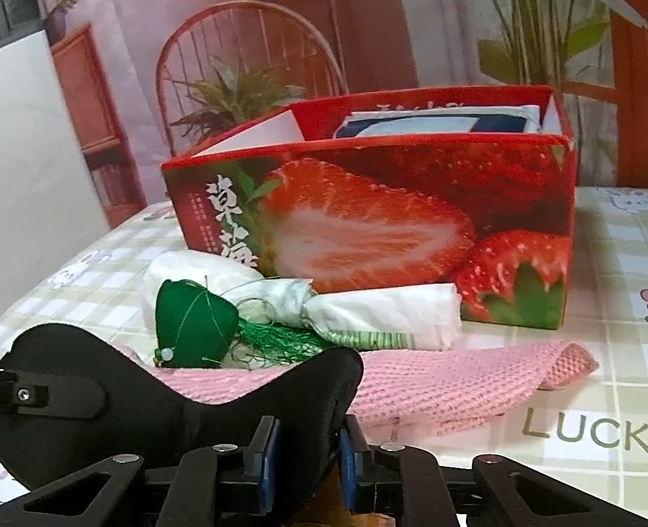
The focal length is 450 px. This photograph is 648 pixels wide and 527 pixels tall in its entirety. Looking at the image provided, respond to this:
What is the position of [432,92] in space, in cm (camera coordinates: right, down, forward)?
(11.2, -17.9, 44.2)

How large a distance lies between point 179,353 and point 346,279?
128 mm

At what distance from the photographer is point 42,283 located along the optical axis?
548 mm

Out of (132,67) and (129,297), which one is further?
(132,67)

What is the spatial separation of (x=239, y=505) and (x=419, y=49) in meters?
0.63

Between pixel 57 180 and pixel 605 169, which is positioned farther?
pixel 57 180

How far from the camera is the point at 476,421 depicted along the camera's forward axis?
8.43 inches

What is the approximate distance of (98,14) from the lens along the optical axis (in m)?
0.78

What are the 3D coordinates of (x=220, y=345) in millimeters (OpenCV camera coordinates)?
(-65, 51, 279)

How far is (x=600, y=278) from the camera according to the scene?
1.021 feet

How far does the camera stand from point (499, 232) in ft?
0.85

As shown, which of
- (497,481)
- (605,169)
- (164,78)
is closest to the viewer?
(497,481)

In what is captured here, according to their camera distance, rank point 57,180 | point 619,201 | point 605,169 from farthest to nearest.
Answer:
1. point 57,180
2. point 605,169
3. point 619,201

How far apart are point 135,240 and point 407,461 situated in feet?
1.92

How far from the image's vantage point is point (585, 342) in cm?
25.5

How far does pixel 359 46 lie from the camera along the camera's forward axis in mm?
618

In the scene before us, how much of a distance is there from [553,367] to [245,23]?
2.265 feet

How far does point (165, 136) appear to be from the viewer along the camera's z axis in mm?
873

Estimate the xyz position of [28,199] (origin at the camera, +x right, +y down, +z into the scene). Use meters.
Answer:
(-0.796, -0.199, 1.045)

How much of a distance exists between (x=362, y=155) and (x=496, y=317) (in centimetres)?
13.6

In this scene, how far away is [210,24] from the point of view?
698 mm

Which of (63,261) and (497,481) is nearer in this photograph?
(497,481)

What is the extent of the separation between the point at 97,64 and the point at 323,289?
846mm
